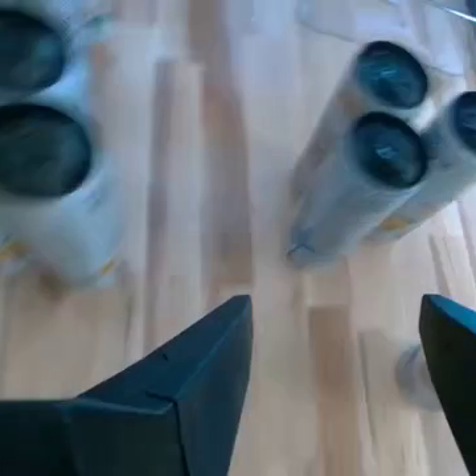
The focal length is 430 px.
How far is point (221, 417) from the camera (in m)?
0.078
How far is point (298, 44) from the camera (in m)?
0.475
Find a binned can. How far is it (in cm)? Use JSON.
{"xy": [39, 165], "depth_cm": 19.2}
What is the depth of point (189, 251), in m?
0.356
